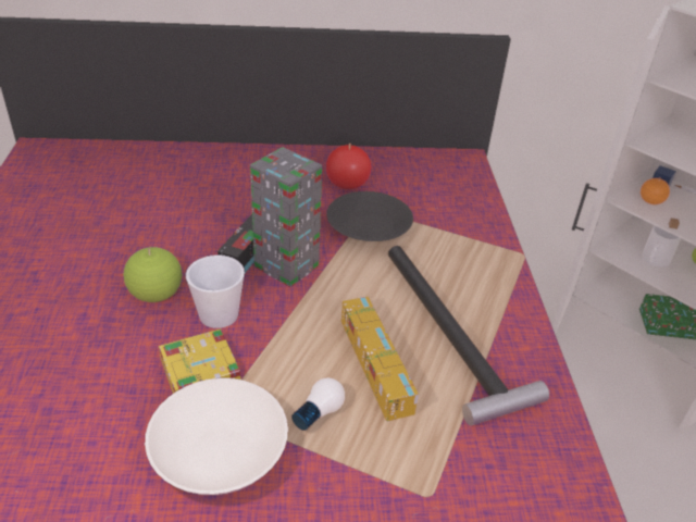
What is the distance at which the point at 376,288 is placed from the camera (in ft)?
3.405

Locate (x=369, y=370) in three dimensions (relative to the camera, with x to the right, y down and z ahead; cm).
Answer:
(2.7, 13.9, 88.1)

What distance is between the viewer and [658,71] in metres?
1.938

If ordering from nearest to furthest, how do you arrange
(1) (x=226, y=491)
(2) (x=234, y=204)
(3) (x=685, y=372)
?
(1) (x=226, y=491) → (2) (x=234, y=204) → (3) (x=685, y=372)

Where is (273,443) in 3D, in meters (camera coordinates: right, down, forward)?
(-0.085, 0.207, 0.788)

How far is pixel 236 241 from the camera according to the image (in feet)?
3.402

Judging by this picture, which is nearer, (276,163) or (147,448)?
(147,448)

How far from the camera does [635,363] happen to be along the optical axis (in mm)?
2172

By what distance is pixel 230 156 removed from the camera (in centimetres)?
131.5

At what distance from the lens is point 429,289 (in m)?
1.003

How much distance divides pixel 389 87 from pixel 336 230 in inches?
13.69

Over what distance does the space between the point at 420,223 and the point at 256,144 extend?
0.388 m

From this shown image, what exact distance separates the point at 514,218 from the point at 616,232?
18.66 inches

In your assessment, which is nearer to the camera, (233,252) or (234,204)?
(233,252)

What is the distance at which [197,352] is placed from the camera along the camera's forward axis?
0.881 metres

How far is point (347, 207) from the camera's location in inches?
46.54

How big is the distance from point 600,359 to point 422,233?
127.6 centimetres
